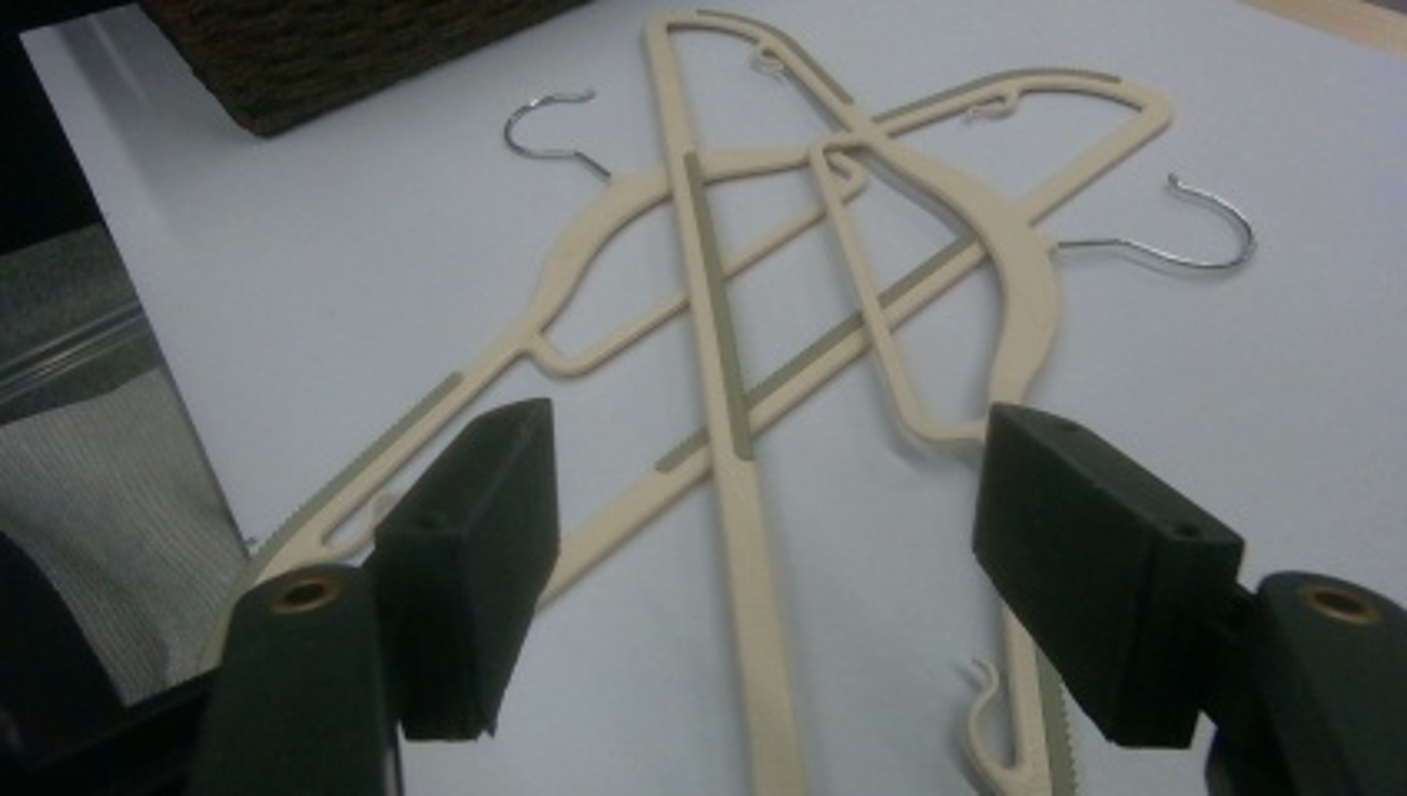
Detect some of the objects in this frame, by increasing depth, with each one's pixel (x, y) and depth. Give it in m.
1. beige plastic clothes hanger: [924, 283]; 0.256 m
2. beige plastic clothes hanger: [1017, 250]; 0.262 m

